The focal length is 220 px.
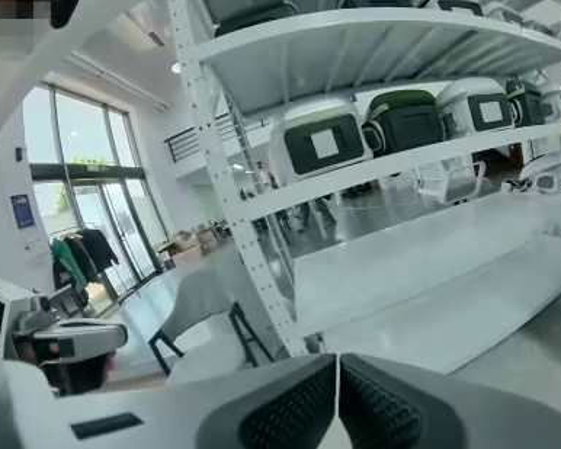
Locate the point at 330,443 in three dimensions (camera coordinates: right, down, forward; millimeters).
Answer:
(161, 961, 676)

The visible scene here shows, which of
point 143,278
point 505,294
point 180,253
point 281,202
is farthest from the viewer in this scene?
point 180,253

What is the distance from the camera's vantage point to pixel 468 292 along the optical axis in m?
0.92

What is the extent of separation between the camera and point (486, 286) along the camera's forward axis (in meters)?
0.88

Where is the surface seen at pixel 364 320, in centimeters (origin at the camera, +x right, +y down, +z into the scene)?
(47.7, 57.0, 114.7)

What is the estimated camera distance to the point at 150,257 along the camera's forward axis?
17.072 ft

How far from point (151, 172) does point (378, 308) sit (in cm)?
683.1

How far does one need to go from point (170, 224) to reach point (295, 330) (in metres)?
6.38

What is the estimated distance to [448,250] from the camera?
0.65 m

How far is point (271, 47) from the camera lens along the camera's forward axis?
0.55m

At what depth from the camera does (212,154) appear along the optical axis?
0.53m

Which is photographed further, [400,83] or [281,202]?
[400,83]

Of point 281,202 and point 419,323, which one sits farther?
point 419,323

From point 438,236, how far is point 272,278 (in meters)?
0.75

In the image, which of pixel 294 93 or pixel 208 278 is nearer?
pixel 294 93

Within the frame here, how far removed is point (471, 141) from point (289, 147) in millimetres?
558

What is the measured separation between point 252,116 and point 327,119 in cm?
55.6

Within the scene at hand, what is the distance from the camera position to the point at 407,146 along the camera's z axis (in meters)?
0.69

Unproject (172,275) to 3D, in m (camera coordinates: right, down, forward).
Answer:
(-2.490, 1.096, 4.880)

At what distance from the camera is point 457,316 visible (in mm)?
820

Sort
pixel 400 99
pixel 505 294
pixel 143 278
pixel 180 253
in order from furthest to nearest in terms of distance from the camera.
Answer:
pixel 180 253 → pixel 143 278 → pixel 505 294 → pixel 400 99

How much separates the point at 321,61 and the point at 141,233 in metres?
5.73

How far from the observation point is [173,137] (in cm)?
678.9
